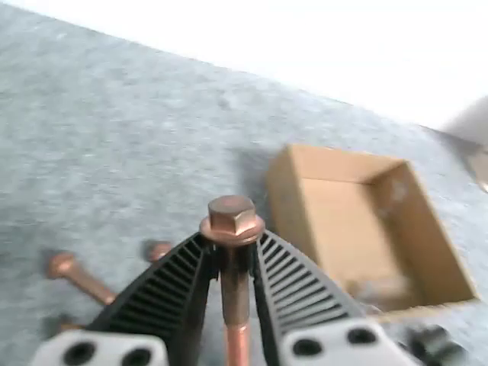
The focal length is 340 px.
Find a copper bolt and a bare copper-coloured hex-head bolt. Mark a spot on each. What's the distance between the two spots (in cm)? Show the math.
Copper bolt: at (63, 264), depth ≈ 22.6 cm
Bare copper-coloured hex-head bolt: at (160, 248), depth ≈ 25.8 cm
Offset across the image ≈ 5.6 cm
Depth offset = 25.8 − 22.6 = 3.2 cm
Total distance = √(offset across the image² + depth offset²) = √(5.6² + 3.2²) = 6.4 cm
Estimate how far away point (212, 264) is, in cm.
11.9
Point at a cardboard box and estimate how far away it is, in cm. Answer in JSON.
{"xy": [353, 210], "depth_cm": 39.2}
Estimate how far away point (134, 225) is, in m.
0.276
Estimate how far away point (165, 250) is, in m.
0.257
